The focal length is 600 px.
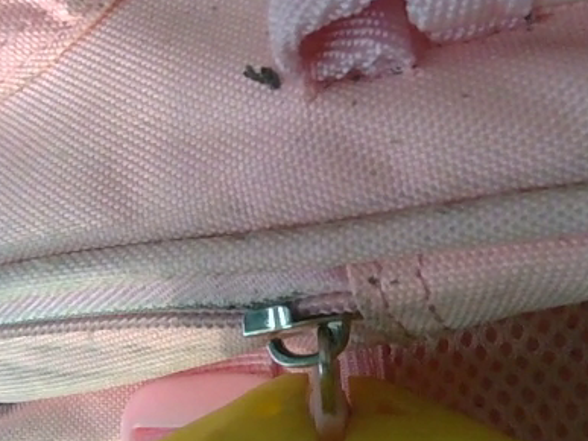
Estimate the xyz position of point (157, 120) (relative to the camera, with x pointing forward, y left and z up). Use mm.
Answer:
(91, 21, 15)

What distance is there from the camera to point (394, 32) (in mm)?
77

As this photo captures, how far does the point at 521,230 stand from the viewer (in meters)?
0.075

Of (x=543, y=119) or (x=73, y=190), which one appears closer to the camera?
(x=543, y=119)

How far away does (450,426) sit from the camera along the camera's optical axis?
0.242 feet

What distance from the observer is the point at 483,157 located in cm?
7.5

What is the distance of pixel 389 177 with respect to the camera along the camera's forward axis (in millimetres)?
79

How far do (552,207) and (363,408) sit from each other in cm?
3.6

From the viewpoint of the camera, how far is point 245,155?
0.282 feet

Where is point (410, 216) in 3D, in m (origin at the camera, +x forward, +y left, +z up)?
(0.079, -0.016, 0.001)

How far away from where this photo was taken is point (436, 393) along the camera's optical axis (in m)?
0.099

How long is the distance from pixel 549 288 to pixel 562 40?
0.032 m

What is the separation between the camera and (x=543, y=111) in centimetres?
7.3

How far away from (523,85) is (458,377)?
1.91 inches

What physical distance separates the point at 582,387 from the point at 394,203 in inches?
1.68

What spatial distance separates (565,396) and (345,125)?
54 millimetres

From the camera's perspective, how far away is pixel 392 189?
0.079 m

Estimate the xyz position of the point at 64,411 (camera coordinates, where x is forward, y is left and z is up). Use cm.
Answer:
(12.2, 4.5, -3.8)

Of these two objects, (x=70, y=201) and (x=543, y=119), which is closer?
(x=543, y=119)

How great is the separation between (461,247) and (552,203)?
1.3 centimetres
